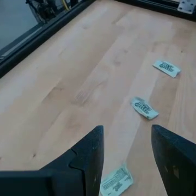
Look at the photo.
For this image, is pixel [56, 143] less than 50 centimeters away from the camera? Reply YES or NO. YES.
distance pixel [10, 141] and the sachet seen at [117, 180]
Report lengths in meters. Around 0.181 meters.
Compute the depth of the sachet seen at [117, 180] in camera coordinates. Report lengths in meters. Around 0.254 meters.
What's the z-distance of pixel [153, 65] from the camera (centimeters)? Around 41.7 centimeters.
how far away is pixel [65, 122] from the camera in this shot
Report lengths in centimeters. Around 31.6 centimeters.
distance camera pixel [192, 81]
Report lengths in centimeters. Around 38.7 centimeters.
